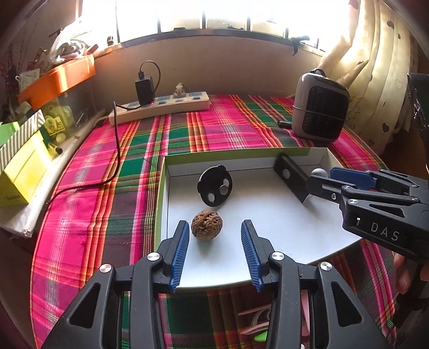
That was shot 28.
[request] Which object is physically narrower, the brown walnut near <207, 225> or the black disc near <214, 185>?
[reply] the brown walnut
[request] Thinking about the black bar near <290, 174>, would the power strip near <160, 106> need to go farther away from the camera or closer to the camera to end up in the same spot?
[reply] closer
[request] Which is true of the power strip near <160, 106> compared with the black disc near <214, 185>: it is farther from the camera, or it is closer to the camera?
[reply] farther
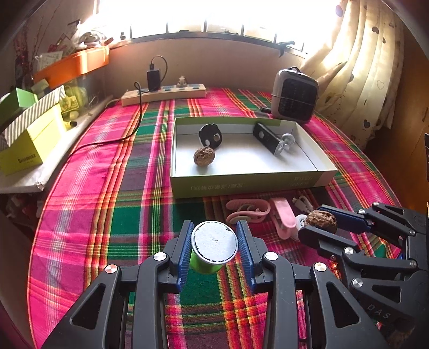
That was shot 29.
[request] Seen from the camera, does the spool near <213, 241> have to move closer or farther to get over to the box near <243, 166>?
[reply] farther
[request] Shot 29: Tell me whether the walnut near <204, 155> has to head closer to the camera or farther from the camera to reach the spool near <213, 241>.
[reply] closer
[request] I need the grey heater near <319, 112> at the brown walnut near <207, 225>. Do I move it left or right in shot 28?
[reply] left
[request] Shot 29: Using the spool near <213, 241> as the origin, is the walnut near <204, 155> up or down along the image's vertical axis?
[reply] up
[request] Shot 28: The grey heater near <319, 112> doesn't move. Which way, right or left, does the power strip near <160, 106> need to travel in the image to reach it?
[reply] right
